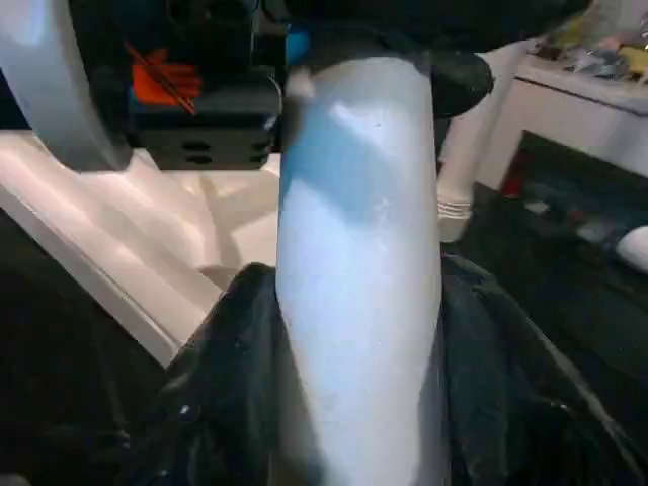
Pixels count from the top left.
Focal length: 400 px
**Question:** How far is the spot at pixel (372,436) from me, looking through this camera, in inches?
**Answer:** 2.9 inches

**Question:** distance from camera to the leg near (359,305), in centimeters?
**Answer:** 7.9 centimeters

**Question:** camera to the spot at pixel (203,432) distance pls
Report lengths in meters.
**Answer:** 0.057 meters

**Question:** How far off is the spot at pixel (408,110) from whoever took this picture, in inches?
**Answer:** 3.5 inches

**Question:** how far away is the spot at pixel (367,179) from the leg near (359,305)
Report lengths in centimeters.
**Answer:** 2.6 centimeters

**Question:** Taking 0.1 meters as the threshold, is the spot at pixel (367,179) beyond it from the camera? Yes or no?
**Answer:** no

